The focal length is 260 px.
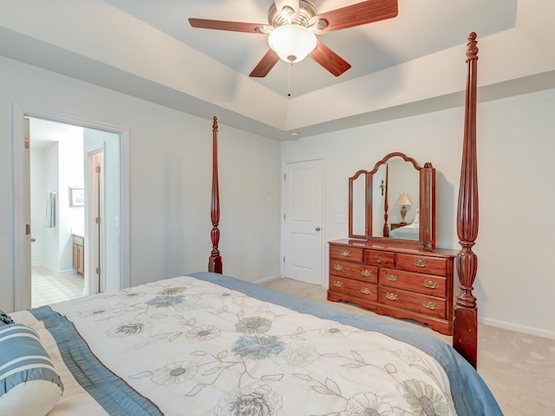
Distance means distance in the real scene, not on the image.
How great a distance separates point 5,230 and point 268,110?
9.23 feet

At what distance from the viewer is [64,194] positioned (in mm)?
5287

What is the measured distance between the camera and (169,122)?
10.2ft

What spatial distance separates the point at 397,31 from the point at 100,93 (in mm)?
2747

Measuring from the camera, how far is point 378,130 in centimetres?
349

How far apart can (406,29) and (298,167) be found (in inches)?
97.9

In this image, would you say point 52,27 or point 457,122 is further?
point 457,122

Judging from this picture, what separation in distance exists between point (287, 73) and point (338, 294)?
8.88ft

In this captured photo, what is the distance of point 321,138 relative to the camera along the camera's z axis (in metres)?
4.07

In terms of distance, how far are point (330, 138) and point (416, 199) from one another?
1.58 metres

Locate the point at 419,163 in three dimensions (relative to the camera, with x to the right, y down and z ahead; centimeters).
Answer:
(175, -54, 316)

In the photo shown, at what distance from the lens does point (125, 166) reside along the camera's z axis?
9.08 ft

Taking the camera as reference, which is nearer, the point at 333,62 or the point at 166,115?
the point at 333,62

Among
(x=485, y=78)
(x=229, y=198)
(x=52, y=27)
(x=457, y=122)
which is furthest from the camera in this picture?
(x=229, y=198)

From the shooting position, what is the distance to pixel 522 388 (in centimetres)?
175

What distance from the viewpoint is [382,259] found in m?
2.95

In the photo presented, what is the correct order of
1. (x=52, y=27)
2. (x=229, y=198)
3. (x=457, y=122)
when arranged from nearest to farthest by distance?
(x=52, y=27) < (x=457, y=122) < (x=229, y=198)

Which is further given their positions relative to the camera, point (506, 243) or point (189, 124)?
point (189, 124)

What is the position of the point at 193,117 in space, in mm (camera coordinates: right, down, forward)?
(-1033, -1126, 3328)

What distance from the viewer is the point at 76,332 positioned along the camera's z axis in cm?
117

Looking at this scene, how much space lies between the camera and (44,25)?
187 centimetres

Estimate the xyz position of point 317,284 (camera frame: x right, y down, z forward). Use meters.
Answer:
(0.63, 1.20, 4.11)

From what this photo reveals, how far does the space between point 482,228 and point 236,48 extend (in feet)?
10.2
